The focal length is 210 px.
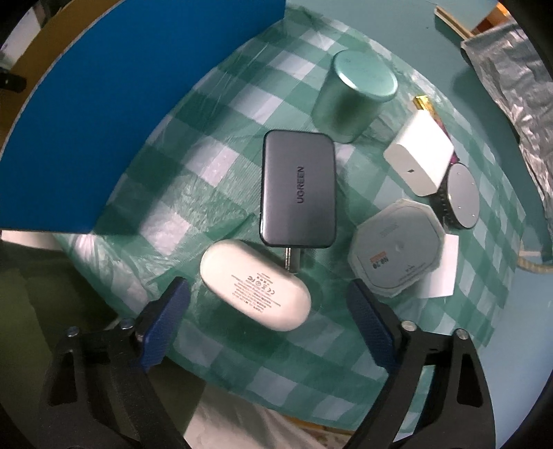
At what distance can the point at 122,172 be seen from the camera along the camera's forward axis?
0.457ft

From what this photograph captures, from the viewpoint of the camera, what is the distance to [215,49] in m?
0.13

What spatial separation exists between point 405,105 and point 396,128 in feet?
0.13

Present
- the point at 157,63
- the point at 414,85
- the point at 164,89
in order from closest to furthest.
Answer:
the point at 157,63, the point at 164,89, the point at 414,85

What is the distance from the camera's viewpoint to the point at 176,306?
0.304 ft

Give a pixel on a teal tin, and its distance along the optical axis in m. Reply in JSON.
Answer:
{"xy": [356, 93], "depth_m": 0.095}

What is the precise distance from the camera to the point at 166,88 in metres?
0.12

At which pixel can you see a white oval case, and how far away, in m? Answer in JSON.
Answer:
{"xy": [255, 284], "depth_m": 0.122}

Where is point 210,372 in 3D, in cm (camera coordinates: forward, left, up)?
(14.2, 4.8, -12.4)

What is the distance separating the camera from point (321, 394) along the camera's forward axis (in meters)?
0.14

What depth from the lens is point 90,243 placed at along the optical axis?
0.14 meters

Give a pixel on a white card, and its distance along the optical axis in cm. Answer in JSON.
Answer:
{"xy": [442, 272], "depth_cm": 12.5}

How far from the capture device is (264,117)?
0.15m

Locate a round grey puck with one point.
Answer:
(461,194)

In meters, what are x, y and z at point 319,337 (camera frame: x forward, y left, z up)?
(0.147, -0.040, -0.089)

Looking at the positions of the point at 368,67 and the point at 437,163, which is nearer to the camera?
the point at 368,67

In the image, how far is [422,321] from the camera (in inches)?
5.85

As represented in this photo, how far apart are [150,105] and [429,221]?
8.25 inches

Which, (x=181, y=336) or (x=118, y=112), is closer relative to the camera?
(x=118, y=112)

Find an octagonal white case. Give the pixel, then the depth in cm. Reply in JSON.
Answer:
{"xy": [397, 249], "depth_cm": 12.1}

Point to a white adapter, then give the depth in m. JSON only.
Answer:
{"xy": [419, 155], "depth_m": 0.129}

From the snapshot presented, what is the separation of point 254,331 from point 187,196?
0.11m

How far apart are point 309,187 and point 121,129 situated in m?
0.13
